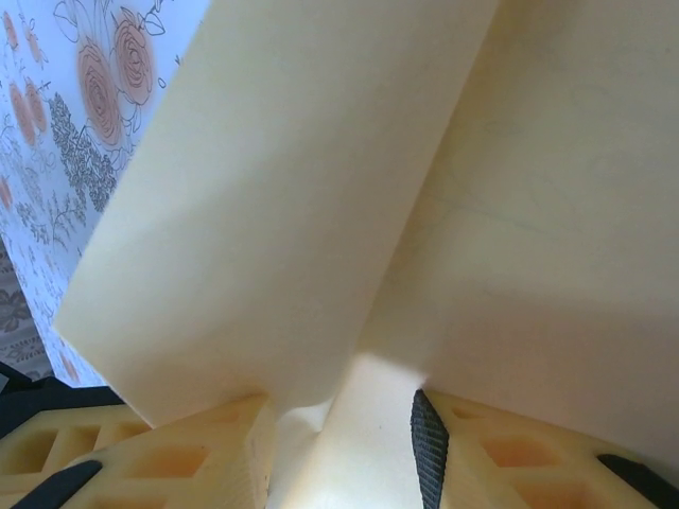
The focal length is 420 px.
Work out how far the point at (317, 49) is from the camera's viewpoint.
Maybe 2.4 inches.
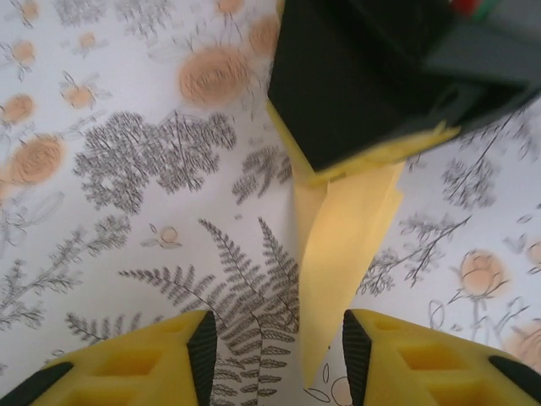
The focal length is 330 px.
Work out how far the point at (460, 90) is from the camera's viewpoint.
Maybe 3.0 inches.
